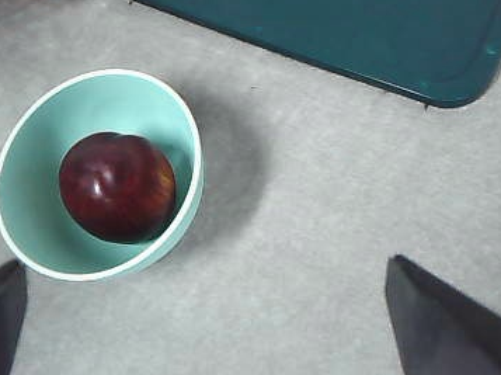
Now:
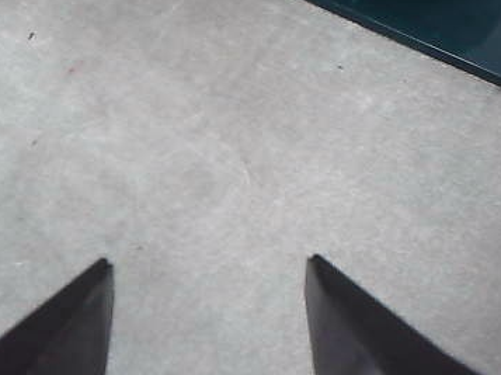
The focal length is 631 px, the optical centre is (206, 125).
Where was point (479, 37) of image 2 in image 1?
[363, 49]
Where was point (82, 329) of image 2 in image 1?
on the gripper
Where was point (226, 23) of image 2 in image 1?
[154, 59]
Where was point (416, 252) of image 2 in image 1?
[326, 237]
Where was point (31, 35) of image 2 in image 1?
out of view
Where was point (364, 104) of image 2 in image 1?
[275, 117]
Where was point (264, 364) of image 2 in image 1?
[209, 349]
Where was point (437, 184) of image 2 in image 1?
[339, 178]
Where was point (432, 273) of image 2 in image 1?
[341, 253]
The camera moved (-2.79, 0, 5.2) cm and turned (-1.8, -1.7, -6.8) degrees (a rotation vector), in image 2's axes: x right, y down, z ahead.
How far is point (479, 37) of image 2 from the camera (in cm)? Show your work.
Match in image 1: (363, 49)
Lens distortion: small
Without the rotation = (363, 49) rotated by (1.8, 1.7, 6.8) degrees = (393, 49)
Disparity in x = 393 - 479 = -86 px
Pixels from centre = 393 - 206 = 187 px
Depth = (focal length * move right - pixels from centre * move ahead) / disparity = (631 * (-2.79) - 187 * 5.2) / (-86) = (-1760.49 - 972.4) / (-86) = -2732.89 / (-86) = 31.8 cm
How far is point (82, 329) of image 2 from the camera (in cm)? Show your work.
Match in image 1: it moves with the camera, so can't triangulate
Depth by eye ~ 9.9 cm
